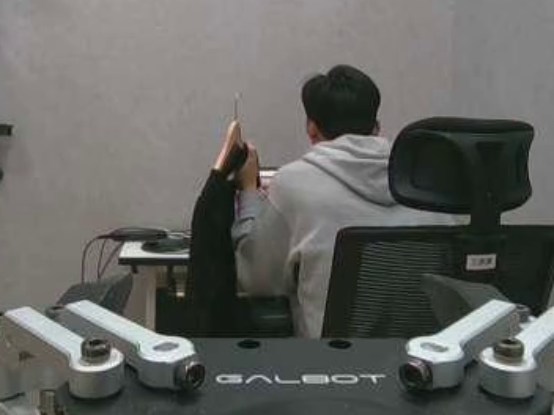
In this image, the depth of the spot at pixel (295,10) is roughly 231.7 cm.
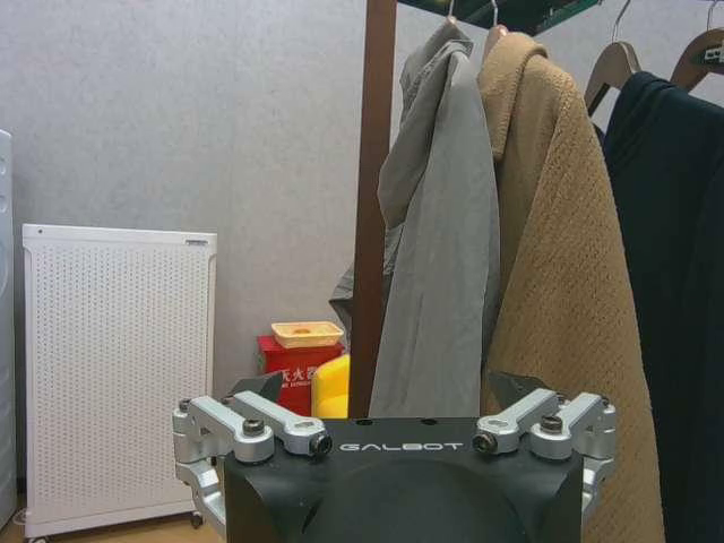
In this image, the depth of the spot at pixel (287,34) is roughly 191.7 cm.
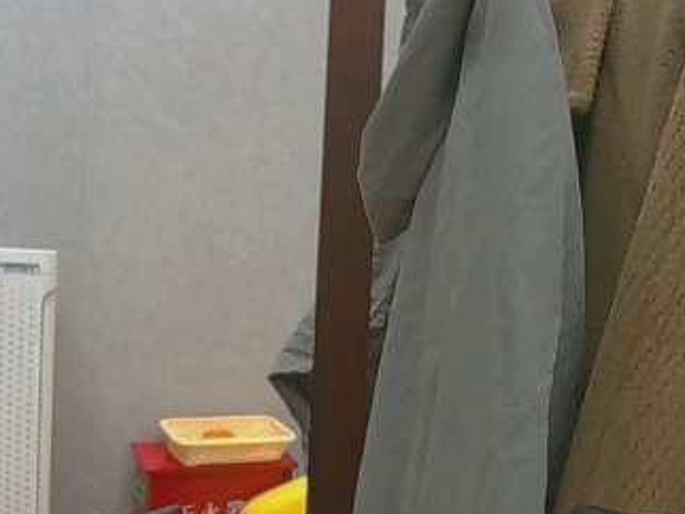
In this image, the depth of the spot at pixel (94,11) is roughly 192.6 cm.
